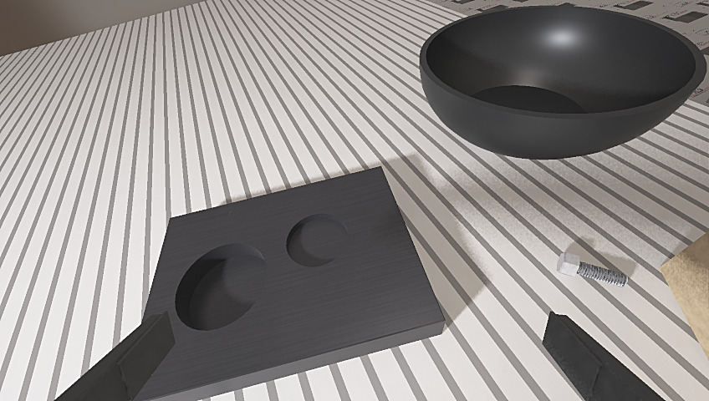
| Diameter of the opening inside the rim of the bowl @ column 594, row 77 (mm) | 129 mm |
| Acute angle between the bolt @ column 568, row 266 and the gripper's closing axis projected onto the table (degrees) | 27 deg |
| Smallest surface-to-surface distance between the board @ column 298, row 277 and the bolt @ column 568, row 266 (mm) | 59 mm |
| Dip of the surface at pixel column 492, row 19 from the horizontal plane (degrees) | 87 deg |
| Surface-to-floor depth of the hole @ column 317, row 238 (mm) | 4 mm |
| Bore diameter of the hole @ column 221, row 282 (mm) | 43 mm |
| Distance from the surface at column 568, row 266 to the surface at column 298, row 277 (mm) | 119 mm |
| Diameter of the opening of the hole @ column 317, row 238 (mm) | 31 mm |
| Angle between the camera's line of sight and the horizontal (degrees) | 49 deg |
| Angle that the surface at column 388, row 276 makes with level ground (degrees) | 0 deg |
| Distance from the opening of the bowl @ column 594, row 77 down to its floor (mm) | 44 mm |
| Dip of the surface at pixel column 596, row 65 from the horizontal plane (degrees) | 54 deg |
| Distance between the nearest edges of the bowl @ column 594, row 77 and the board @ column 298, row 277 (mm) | 45 mm |
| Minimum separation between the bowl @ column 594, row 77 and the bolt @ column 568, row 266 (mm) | 48 mm |
